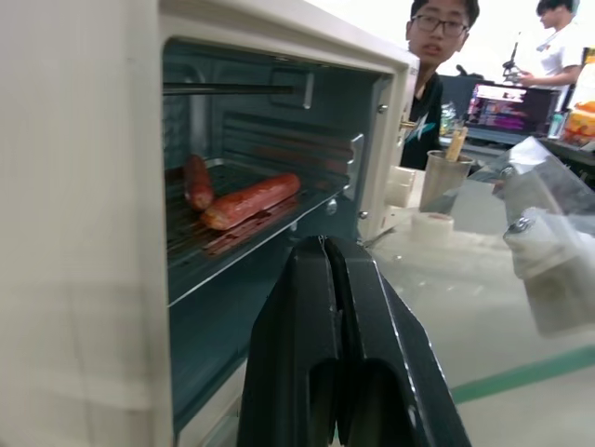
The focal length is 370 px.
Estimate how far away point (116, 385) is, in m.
0.120
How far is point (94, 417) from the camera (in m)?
0.128
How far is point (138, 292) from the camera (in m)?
0.103
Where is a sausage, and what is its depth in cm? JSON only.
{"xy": [230, 209], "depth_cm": 29.4}
